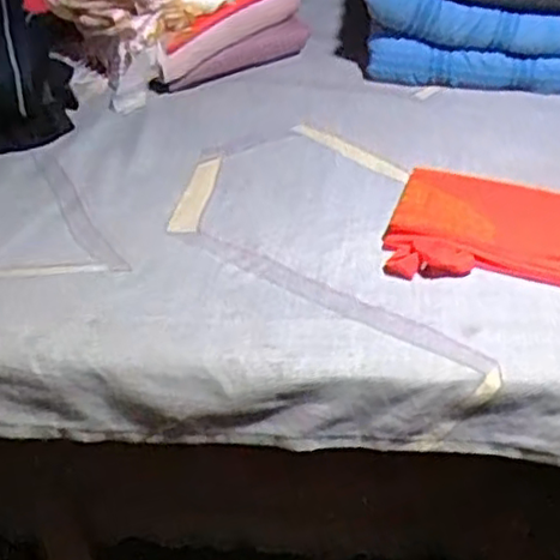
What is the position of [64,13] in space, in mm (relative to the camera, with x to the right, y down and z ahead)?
(-300, -371, 1091)

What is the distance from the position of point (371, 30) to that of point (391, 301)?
466 mm

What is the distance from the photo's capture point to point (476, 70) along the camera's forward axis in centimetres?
106.0

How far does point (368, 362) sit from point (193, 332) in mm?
164

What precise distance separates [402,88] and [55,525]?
0.721 meters

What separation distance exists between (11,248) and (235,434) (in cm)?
31.1

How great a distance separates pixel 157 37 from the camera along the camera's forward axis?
102.6 centimetres

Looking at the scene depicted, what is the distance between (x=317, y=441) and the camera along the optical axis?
2.388 feet

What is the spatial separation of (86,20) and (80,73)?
7.3 cm

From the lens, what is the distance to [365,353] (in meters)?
0.699

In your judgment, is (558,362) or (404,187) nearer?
(558,362)

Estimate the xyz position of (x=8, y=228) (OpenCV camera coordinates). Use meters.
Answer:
(-0.291, -0.056, 0.848)

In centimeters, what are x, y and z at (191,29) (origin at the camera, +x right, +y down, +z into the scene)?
(-11.7, -33.1, 103.2)

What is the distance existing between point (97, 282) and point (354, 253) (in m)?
0.261

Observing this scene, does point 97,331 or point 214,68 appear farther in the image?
point 214,68

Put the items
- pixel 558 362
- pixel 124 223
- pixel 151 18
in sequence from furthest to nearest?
1. pixel 151 18
2. pixel 124 223
3. pixel 558 362

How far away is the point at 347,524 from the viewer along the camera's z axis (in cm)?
89.6

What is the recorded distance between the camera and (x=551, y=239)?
0.788 m

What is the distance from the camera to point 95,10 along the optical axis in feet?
3.498

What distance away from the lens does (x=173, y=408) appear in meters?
0.718

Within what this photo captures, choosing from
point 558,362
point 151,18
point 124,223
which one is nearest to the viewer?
point 558,362

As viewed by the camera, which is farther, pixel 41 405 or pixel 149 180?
pixel 149 180

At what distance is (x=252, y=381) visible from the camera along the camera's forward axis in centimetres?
70.1
